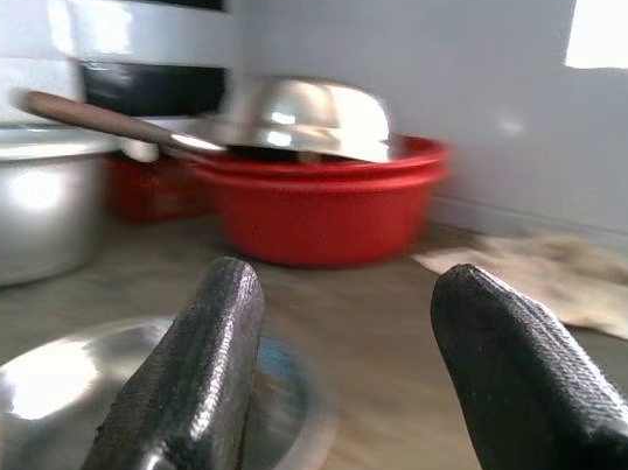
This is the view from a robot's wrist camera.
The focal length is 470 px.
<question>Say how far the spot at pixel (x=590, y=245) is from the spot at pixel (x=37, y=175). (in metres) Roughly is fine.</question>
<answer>They're about 0.53 metres apart.</answer>
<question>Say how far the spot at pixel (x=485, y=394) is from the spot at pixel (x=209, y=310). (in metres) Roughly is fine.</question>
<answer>They're about 0.05 metres apart.</answer>
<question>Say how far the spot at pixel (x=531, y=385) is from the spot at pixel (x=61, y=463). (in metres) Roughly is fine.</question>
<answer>They're about 0.21 metres apart.</answer>
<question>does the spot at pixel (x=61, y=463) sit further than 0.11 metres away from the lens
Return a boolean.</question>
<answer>True</answer>
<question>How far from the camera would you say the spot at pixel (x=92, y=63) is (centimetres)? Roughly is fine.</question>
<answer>77 centimetres from the camera.</answer>
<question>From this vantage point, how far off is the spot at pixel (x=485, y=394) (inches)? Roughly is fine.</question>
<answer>3 inches from the camera.</answer>
